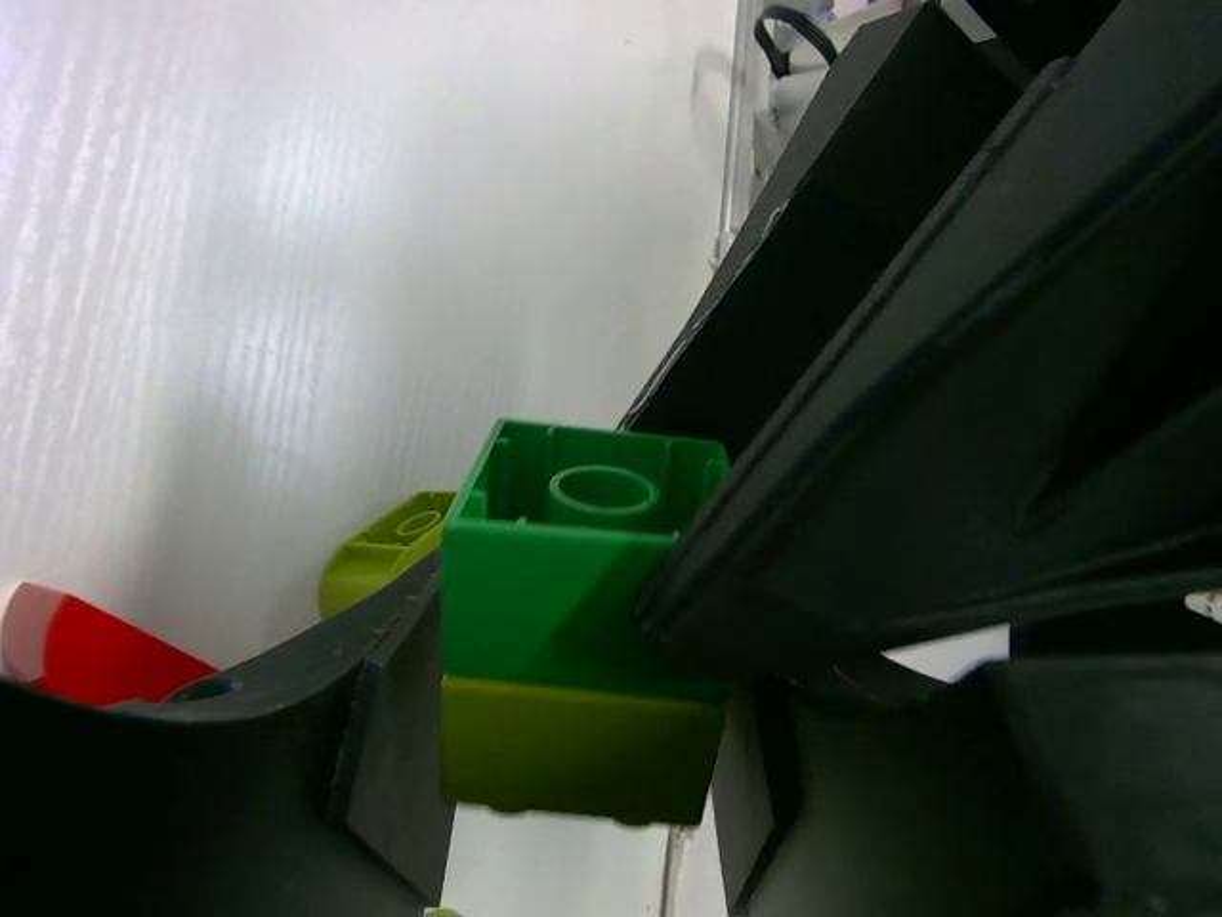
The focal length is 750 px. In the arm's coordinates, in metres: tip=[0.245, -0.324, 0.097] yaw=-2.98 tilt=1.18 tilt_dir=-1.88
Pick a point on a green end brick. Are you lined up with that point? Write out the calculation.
Green end brick: pixel (405, 535)
Where the gripper would land, going straight down: (358, 549)
Gap right in the image ≈ 0.012 m
Gap up in the image ≈ 0.004 m
Image right, in the arm's axes = (cos(yaw), sin(yaw)) = (cos(-2.98), sin(-2.98)) = (-0.987, -0.161)
Image up, in the arm's axes = (-sin(yaw), cos(yaw)) = (0.161, -0.987)
Move = gap right × image right + gap up × image up = 0.012 × (-0.987, -0.161) + 0.004 × (0.161, -0.987) = (-0.011, -0.006) m
Target = tip + move = (0.245, -0.324) + (-0.011, -0.006) = (0.234, -0.330) m
Distance to move = √((-0.011)² + (-0.006)²) = 0.013 m
Lined up (within 0.02 m)? 0.013 < 0.02, so yes
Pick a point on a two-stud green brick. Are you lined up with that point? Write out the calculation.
Two-stud green brick: pixel (569, 715)
Where the gripper would land, going straight down: (358, 549)
Gap right in the image ≈ -0.046 m (measured in the arm's xy plane; from this camera angle, the point appears right of the landing spot)
Gap up in the image ≈ -0.017 m
Image right, in the arm's axes = (cos(yaw), sin(yaw)) = (cos(-2.98), sin(-2.98)) = (-0.987, -0.161)
Image up, in the arm's axes = (-sin(yaw), cos(yaw)) = (0.161, -0.987)
Move = gap right × image right + gap up × image up = -0.046 × (-0.987, -0.161) + (-0.017) × (0.161, -0.987) = (0.043, 0.024) m
Target = tip + move = (0.245, -0.324) + (0.043, 0.024) = (0.288, -0.300) m
Distance to move = √(0.043² + 0.024²) = 0.049 m
Lined up (within 0.02 m)? 0.049 ≥ 0.02, so no
